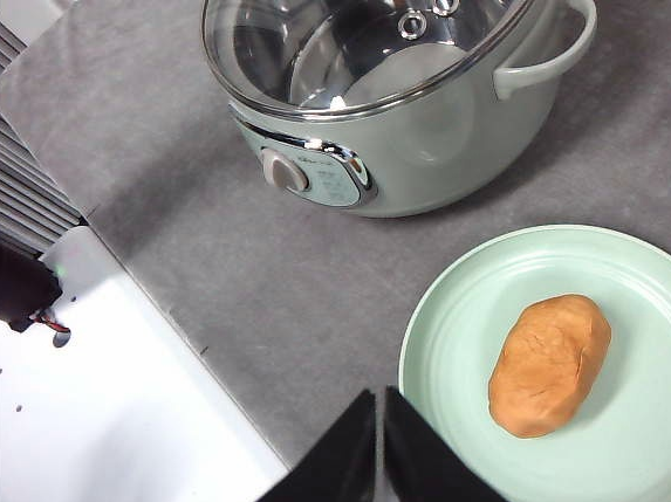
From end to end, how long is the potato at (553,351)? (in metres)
0.091
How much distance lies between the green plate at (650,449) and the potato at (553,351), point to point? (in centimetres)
8.3
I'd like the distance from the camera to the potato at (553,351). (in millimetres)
300
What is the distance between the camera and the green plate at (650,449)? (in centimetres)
30.8
